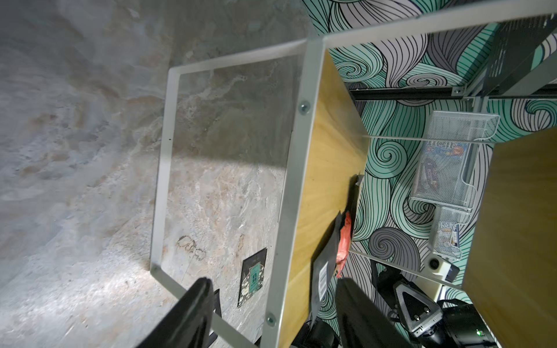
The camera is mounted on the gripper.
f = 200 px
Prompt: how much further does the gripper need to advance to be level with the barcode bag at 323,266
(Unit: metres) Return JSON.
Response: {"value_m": 0.067}

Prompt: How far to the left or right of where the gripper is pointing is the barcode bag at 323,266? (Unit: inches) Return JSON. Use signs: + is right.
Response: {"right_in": 1.8}

